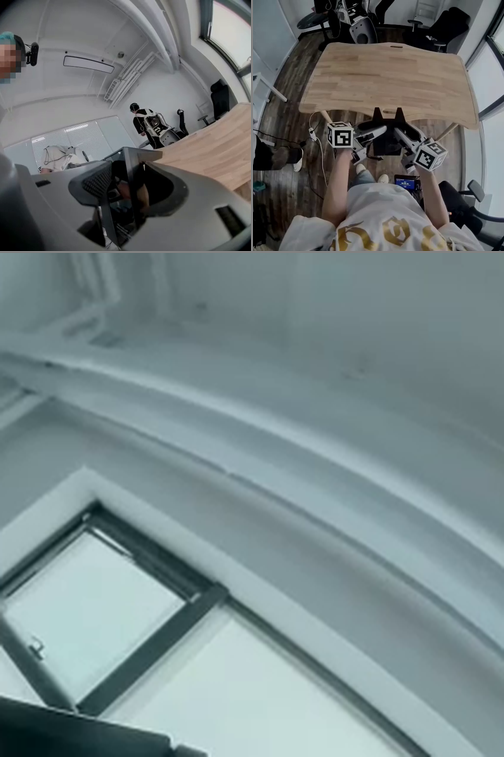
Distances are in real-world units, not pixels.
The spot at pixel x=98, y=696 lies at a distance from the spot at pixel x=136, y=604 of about 0.5 m.
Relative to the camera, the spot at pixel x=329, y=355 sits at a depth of 2.3 m.
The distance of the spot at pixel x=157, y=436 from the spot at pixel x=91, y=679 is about 1.2 m.
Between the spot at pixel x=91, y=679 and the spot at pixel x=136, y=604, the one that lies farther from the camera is the spot at pixel x=136, y=604.
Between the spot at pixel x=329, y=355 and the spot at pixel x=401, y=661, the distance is 1.8 m.
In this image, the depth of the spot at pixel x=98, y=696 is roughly 1.2 m.
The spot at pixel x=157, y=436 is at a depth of 1.6 m.
